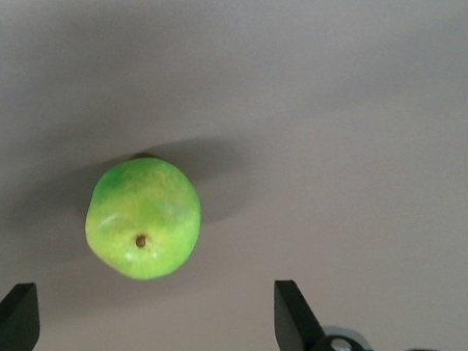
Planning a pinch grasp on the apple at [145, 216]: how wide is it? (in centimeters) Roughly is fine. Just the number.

8

